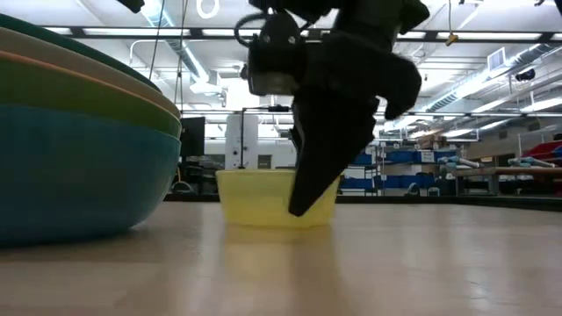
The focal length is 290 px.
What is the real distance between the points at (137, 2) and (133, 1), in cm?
0.4
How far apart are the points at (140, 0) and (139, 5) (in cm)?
0.7
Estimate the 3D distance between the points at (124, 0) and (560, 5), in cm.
57.3
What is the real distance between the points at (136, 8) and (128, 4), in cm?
1.0
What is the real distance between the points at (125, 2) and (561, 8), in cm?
57.4
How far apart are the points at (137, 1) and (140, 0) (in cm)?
0.4
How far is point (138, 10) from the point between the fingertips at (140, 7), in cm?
1.8
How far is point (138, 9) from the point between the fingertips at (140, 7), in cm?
1.8
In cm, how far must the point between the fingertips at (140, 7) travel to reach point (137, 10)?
1.8
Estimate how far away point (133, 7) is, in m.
0.408
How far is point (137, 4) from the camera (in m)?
0.376
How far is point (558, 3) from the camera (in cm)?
36.1
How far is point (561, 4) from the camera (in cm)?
35.9
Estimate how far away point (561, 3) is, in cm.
35.9
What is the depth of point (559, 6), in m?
0.361
